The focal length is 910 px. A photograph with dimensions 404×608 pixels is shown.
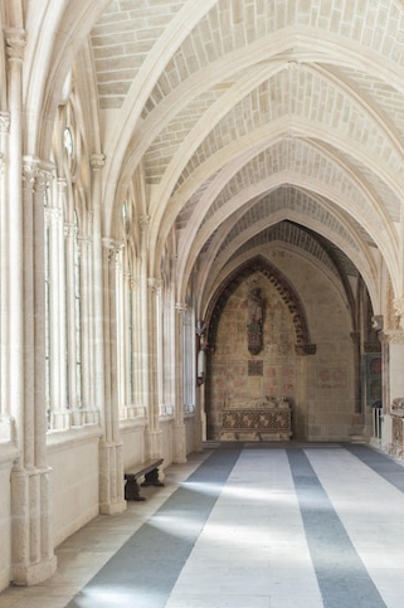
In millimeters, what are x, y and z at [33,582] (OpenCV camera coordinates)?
(-1186, 1956, 6407)

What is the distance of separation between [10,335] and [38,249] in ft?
2.47

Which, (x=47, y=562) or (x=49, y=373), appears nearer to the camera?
(x=47, y=562)

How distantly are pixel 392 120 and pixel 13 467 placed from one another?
877cm

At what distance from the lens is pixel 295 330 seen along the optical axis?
25.3m

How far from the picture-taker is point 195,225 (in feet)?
56.0

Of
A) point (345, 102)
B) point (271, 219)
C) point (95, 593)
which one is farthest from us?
point (271, 219)

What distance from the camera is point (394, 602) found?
5.69 meters

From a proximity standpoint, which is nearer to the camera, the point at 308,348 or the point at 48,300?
the point at 48,300

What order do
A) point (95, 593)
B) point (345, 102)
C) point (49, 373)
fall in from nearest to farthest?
point (95, 593) → point (49, 373) → point (345, 102)

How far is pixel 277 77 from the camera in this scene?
43.6 ft

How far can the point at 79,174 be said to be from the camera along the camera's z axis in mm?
9744

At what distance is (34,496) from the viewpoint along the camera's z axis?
21.7ft

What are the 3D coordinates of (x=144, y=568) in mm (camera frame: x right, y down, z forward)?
(-434, 1981, 6816)

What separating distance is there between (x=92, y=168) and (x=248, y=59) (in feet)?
8.76

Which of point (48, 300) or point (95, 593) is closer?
point (95, 593)

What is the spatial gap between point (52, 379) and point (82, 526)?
151cm

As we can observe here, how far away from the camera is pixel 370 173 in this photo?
634 inches

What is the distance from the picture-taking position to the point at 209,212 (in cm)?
1786

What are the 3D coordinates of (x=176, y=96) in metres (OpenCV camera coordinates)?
(-0.31, -2.60, 11.36)

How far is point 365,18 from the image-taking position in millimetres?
10487

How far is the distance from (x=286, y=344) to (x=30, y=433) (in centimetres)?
1917

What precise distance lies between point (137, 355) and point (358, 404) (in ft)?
41.2
